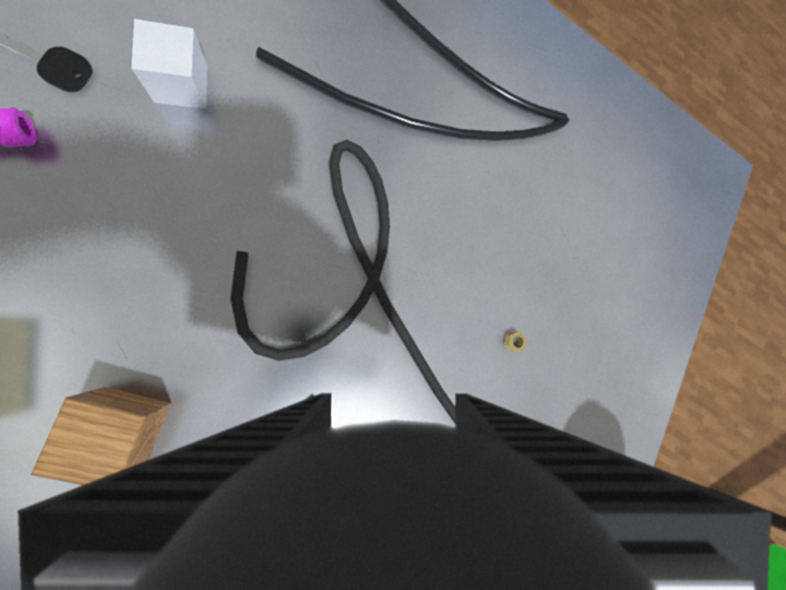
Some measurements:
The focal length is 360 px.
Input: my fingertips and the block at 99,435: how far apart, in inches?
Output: About 5.4 in.
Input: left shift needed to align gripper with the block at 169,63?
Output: Yes.
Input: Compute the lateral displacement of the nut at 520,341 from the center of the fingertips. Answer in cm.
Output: 9.0 cm to the right.
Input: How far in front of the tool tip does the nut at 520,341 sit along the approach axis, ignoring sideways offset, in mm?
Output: About 110 mm.
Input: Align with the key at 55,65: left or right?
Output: Left.
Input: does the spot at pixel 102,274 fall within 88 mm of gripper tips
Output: No.
